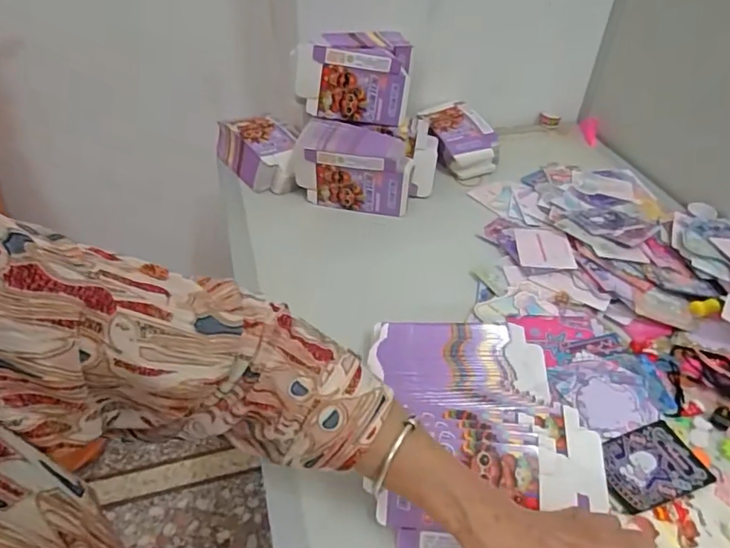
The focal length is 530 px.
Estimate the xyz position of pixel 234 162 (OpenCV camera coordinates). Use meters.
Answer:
(-0.183, -0.157, 0.754)

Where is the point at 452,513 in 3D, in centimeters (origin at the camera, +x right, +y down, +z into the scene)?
(5.1, 14.1, 31.2)

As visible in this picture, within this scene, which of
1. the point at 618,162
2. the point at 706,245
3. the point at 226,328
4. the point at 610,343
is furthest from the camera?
the point at 618,162

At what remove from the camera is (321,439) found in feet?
1.098

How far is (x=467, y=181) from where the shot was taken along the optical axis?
2.544 ft

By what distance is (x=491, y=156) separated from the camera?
2.577ft

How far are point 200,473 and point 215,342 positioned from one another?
0.904 metres

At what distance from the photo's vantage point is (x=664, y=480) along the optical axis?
1.389ft

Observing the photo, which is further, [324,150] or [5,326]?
[324,150]

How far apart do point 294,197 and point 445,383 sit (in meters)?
0.384

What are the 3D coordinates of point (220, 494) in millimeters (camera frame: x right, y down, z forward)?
(-285, 436, 1057)

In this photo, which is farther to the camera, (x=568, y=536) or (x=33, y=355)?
(x=568, y=536)

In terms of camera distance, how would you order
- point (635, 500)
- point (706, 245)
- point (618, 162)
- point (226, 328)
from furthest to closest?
point (618, 162) > point (706, 245) > point (635, 500) > point (226, 328)

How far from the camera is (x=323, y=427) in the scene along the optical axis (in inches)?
13.08

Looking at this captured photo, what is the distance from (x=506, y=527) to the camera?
1.021 feet

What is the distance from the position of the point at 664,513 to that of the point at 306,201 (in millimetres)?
529

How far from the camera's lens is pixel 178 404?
304 millimetres

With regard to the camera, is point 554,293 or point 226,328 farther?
point 554,293

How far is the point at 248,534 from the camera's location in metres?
1.004

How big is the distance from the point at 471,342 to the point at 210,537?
778 millimetres

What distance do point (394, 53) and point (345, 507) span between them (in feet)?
1.824

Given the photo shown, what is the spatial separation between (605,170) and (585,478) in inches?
22.19

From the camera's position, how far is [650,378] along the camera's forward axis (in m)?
0.496
